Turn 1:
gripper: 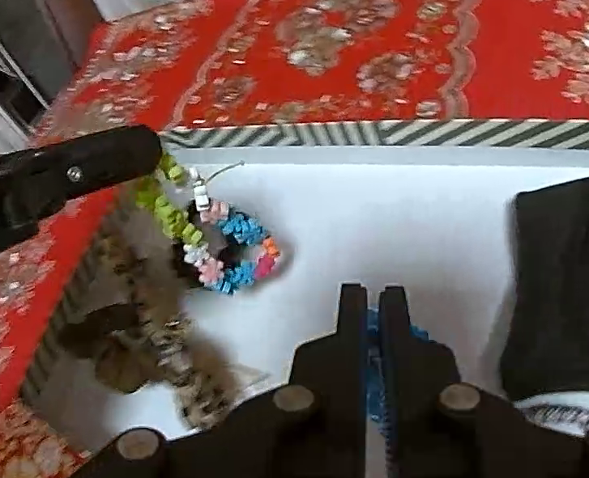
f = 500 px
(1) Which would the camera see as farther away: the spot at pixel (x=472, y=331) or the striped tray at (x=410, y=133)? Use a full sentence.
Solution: Comparing the striped tray at (x=410, y=133) and the spot at pixel (x=472, y=331), the more distant object is the striped tray at (x=410, y=133).
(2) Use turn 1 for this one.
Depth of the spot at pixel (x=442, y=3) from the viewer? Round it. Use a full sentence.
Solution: The range from the camera to the spot at pixel (x=442, y=3) is 0.39 meters.
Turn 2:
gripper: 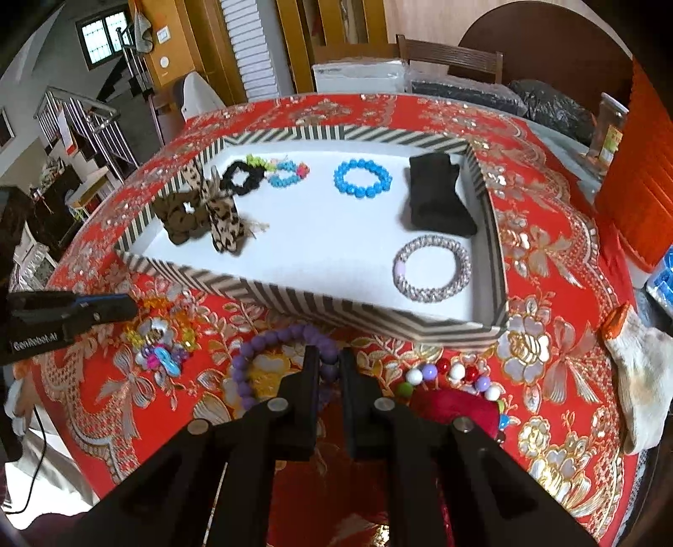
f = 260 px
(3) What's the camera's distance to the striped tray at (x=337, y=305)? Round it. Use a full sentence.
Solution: Along the camera's viewing axis, the striped tray at (x=337, y=305) is 0.13 meters out.
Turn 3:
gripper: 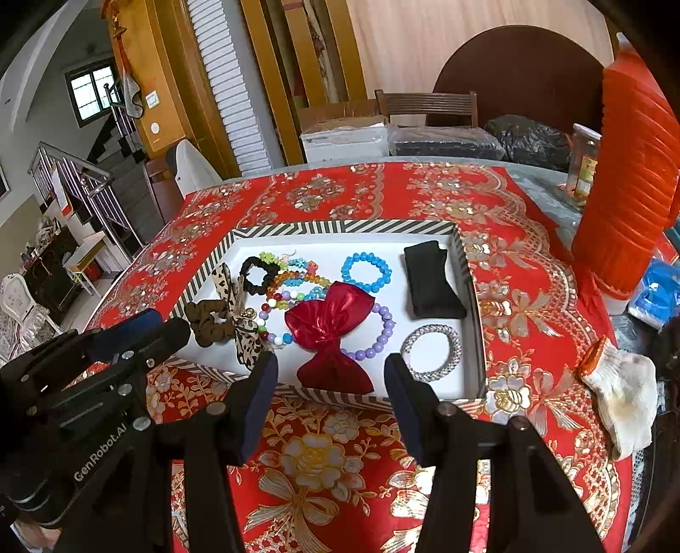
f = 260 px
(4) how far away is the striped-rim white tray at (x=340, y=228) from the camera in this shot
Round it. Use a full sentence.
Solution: Relative to the camera, the striped-rim white tray at (x=340, y=228) sits at a depth of 0.34 meters.
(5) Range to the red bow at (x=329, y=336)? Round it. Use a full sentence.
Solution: The range from the camera to the red bow at (x=329, y=336) is 0.23 meters.
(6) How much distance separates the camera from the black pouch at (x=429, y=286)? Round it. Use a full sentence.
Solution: The distance from the camera to the black pouch at (x=429, y=286) is 0.24 meters.
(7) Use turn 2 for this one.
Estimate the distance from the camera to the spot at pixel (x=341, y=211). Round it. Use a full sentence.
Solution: In camera coordinates, the spot at pixel (x=341, y=211) has a depth of 0.22 meters.
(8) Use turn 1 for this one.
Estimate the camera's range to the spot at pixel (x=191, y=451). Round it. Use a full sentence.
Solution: The camera sees the spot at pixel (x=191, y=451) at a depth of 0.08 meters.
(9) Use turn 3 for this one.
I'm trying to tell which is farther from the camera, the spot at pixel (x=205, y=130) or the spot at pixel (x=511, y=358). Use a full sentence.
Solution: Of the spot at pixel (x=205, y=130) and the spot at pixel (x=511, y=358), the more remote from the camera is the spot at pixel (x=205, y=130).
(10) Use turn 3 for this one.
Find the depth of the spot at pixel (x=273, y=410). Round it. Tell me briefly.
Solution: The spot at pixel (x=273, y=410) sits 0.21 meters from the camera.
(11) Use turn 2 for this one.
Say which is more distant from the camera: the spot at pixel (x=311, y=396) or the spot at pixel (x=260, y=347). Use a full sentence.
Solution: Of the pair the spot at pixel (x=311, y=396) and the spot at pixel (x=260, y=347), the one farther out is the spot at pixel (x=260, y=347).
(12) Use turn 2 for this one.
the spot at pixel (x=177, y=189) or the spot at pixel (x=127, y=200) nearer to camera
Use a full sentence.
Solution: Looking at the spot at pixel (x=177, y=189) and the spot at pixel (x=127, y=200), the camera sits closer to the spot at pixel (x=177, y=189).
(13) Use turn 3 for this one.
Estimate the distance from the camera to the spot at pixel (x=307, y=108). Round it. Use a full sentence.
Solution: The spot at pixel (x=307, y=108) is at a depth of 0.91 meters.
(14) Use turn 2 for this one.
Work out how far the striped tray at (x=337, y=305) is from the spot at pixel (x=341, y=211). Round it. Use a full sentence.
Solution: distance from the striped tray at (x=337, y=305) to the spot at pixel (x=341, y=211) is roughly 0.12 meters
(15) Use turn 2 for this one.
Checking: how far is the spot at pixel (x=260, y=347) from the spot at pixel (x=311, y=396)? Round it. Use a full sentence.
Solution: Taking depth into account, the spot at pixel (x=260, y=347) and the spot at pixel (x=311, y=396) are 0.08 meters apart.
